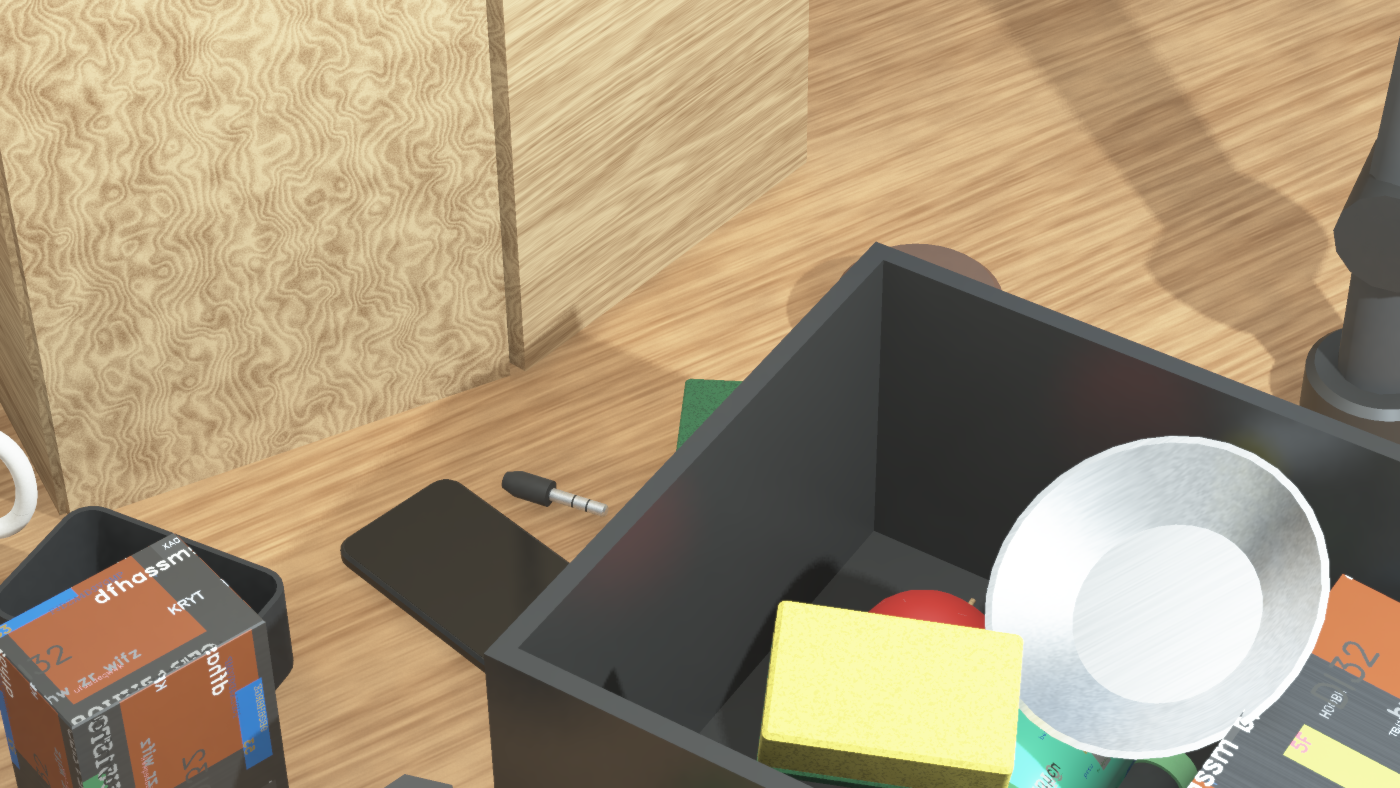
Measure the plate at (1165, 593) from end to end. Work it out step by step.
Physical span ≈ 13.0 cm
Opposite edges: (1023, 653), (1320, 529)
Span in pixels = sqrt((1320 - 1023)^2 + (653 - 529)^2) = 322 px
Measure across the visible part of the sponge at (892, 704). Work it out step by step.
Physical span ≈ 9.8 cm
Opposite edges: (766, 686), (1016, 722)
Span in pixels = sqrt((1016 - 766)^2 + (722 - 686)^2) = 253 px
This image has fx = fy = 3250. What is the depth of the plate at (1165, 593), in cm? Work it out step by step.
Depth = focal length * physical span / span in pixels = 3250 * 13.0 / 322 = 131.2 cm
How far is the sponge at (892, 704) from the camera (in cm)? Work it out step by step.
Depth = focal length * physical span / span in pixels = 3250 * 9.8 / 253 = 125.9 cm
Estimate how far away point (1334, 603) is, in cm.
131.7
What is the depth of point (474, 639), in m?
1.495
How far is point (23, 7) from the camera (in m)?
1.378
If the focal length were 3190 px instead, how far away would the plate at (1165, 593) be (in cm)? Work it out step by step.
Depth = focal length * physical span / span in pixels = 3190 * 13.0 / 322 = 128.8 cm
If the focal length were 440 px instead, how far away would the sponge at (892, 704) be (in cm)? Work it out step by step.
Depth = focal length * physical span / span in pixels = 440 * 9.8 / 253 = 17.0 cm
